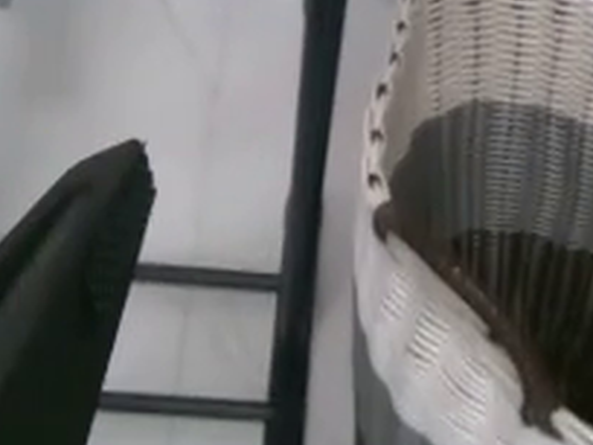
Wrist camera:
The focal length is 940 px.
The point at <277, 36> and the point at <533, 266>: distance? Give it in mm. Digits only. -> 504
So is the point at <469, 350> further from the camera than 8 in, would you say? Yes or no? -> yes
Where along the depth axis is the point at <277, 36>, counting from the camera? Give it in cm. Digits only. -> 119.8
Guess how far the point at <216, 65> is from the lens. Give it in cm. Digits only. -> 116.6
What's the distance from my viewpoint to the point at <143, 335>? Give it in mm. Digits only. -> 956
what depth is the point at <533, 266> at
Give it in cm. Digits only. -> 84.9
